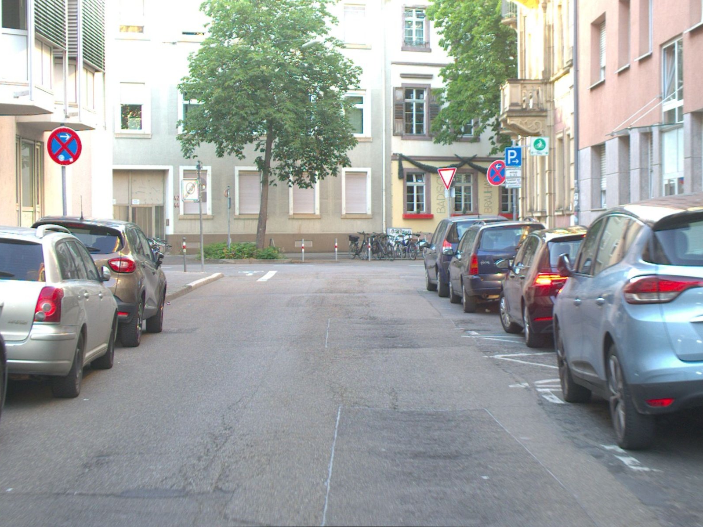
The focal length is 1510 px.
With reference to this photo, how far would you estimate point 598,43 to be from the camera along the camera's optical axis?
3462 cm

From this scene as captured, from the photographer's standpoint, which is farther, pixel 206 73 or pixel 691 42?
pixel 206 73

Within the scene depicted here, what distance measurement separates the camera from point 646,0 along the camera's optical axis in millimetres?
28788

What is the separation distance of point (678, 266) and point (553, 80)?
31724 millimetres

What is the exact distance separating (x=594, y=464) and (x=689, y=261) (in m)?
1.40

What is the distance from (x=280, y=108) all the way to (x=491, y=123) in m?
11.7

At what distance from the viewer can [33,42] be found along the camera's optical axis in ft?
80.7

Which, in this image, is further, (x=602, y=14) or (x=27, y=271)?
(x=602, y=14)

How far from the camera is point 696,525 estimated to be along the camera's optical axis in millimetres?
7624

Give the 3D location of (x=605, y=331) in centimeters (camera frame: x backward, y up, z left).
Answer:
(-1072, -48, -181)

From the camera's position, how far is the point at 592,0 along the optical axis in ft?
116

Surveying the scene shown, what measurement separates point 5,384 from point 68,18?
17.3m

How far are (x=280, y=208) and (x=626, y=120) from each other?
30.6m

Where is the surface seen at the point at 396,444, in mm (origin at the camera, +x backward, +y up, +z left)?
(-10344, -1233, -313)

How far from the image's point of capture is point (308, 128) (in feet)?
189

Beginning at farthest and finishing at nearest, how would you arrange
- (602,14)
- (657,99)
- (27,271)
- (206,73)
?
1. (206,73)
2. (602,14)
3. (657,99)
4. (27,271)

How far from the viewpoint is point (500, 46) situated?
61731 mm

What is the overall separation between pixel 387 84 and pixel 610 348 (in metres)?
58.0

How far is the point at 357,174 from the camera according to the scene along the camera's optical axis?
223ft

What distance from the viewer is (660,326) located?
30.9 ft

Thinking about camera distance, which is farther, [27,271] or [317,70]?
[317,70]

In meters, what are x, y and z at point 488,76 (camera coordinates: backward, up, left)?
(-64.36, 7.96, -5.87)

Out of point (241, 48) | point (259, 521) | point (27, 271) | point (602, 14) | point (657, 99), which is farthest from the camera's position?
point (241, 48)
